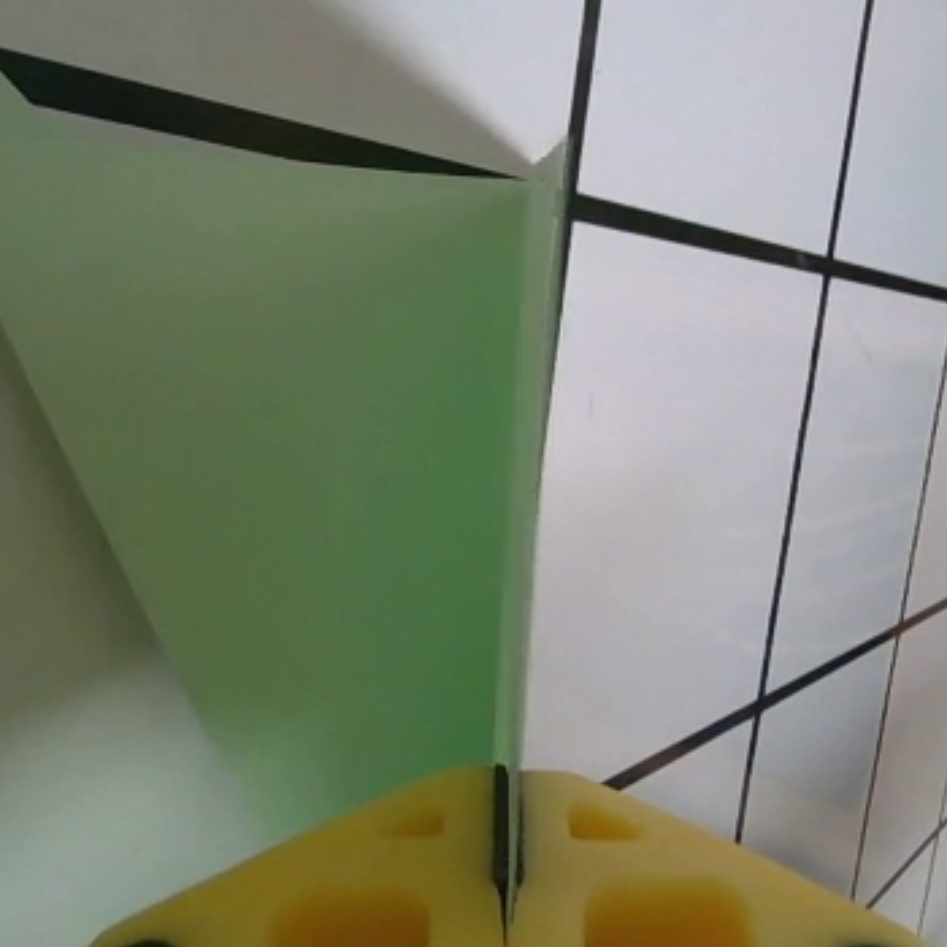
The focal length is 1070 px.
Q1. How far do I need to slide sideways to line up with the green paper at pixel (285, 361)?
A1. Close to 2.4 centimeters left.

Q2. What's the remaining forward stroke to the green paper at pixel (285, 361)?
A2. Approximately 3.8 centimeters.

